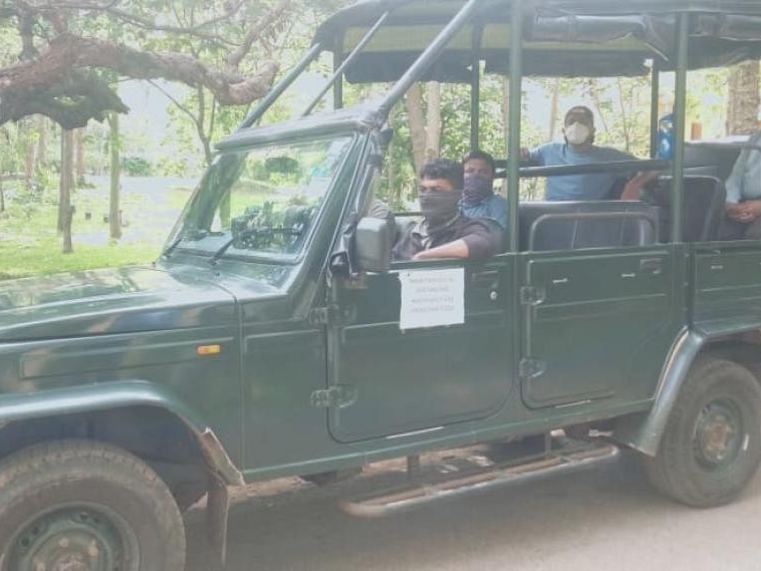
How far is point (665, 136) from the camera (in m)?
5.898
